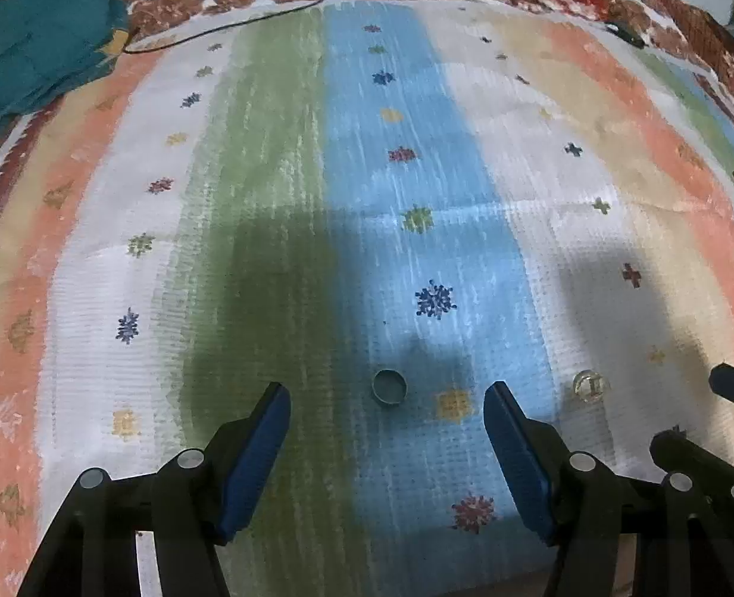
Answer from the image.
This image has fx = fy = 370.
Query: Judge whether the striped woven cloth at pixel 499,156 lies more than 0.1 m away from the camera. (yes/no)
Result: Yes.
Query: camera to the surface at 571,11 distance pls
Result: 0.432 m.
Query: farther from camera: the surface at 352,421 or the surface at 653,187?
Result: The surface at 653,187.
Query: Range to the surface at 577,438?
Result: 0.166 m.
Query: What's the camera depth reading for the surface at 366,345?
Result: 0.193 m.
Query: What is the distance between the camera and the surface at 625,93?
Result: 0.316 m.
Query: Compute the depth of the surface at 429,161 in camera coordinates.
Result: 0.248 m.
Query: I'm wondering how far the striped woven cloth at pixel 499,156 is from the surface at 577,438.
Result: 0.204 m.
